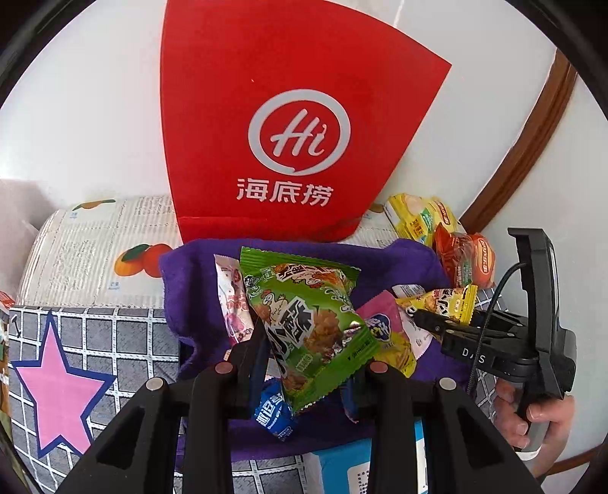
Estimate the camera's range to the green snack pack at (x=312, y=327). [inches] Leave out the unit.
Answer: 3.4
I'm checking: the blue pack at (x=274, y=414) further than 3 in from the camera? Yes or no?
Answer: Yes.
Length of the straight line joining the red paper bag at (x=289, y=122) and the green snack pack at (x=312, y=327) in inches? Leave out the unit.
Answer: 6.0
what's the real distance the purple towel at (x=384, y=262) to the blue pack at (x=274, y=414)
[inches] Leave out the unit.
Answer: 8.9
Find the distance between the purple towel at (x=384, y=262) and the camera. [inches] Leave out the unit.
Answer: 11.7
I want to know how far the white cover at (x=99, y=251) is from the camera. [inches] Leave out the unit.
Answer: 8.7
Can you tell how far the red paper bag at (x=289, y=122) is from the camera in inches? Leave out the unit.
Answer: 6.2
